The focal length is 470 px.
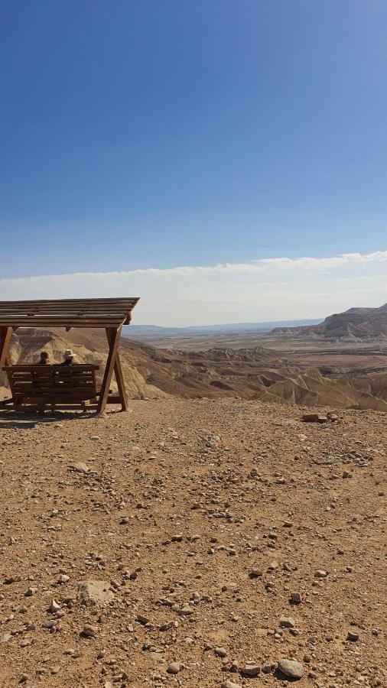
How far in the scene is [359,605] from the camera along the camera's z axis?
438 centimetres

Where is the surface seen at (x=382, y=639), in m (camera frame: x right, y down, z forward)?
(1.58, 2.47, 3.93)

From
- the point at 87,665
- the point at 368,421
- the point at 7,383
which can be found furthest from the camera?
the point at 7,383

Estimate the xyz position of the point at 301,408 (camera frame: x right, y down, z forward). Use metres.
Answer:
(3.20, 1.91, 13.87)

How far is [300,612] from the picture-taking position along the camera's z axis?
14.1 ft

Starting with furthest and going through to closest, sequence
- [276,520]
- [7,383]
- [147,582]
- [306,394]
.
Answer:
1. [306,394]
2. [7,383]
3. [276,520]
4. [147,582]

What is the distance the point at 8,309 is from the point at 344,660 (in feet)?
39.8

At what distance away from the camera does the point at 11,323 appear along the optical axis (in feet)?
42.2

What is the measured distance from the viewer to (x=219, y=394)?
43125 millimetres

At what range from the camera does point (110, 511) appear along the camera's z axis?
644 cm

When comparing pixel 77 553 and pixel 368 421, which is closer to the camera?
pixel 77 553

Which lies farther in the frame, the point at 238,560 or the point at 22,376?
the point at 22,376

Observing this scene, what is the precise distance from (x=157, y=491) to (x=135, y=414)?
5756 millimetres

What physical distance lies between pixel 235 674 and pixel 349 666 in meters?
0.89

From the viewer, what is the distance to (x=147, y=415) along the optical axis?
12742 millimetres

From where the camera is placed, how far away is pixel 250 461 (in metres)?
8.55

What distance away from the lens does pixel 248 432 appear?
10.5 metres

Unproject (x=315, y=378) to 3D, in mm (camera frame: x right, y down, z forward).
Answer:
(10734, 3062, 41312)

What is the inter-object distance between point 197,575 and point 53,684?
6.01ft

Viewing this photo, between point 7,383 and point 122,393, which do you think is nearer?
point 122,393

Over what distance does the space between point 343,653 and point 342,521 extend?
103 inches

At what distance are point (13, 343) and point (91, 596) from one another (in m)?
43.9

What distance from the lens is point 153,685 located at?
3.43m
